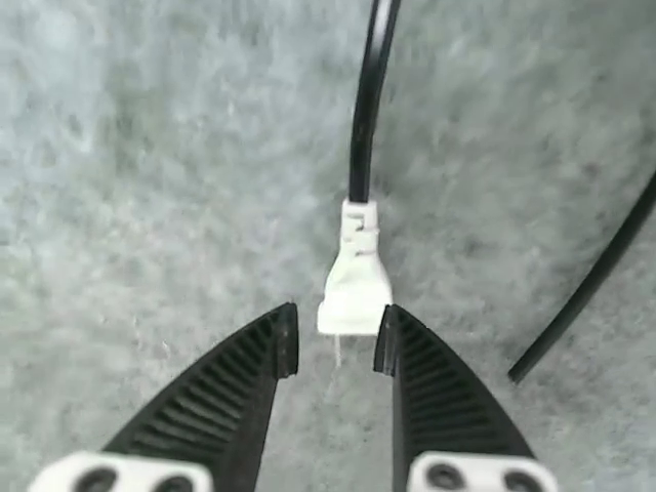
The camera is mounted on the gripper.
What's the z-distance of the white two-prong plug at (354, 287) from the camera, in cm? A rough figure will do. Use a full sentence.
The white two-prong plug at (354, 287) is at a depth of 14cm.
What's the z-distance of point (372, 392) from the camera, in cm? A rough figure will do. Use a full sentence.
Point (372, 392) is at a depth of 16cm.
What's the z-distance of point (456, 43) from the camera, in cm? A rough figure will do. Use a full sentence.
Point (456, 43) is at a depth of 11cm.
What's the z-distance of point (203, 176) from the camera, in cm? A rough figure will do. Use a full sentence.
Point (203, 176) is at a depth of 13cm.
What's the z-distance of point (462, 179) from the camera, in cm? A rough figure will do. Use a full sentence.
Point (462, 179) is at a depth of 13cm.
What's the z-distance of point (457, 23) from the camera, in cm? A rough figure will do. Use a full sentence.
Point (457, 23) is at a depth of 11cm.
